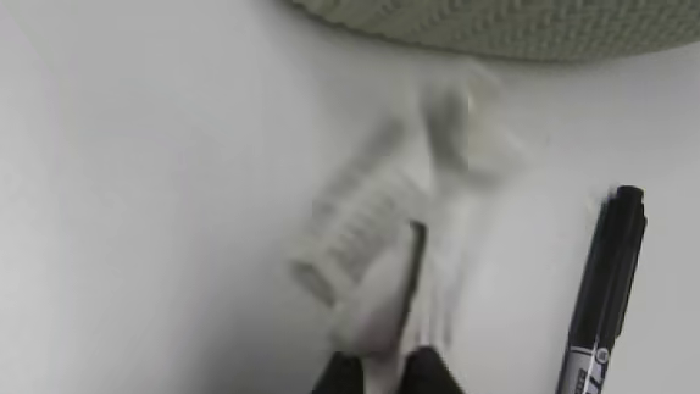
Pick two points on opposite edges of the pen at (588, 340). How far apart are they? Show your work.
True span ≈ 1.2 cm
Edges: (569, 336), (612, 347)
Apparent span = √((612 - 569)² + (347 - 336)²) = 44 px
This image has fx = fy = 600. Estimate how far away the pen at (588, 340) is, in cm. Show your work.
Distance = focal length · true span / apparent span = 600 · 1.2 / 44 = 16.4 cm
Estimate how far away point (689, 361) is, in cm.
18.5
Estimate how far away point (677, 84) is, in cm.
19.0
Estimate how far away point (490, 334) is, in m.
0.16
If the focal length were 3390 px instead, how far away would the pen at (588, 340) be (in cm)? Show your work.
Distance = focal length · true span / apparent span = 3390 · 1.2 / 44 = 92.5 cm
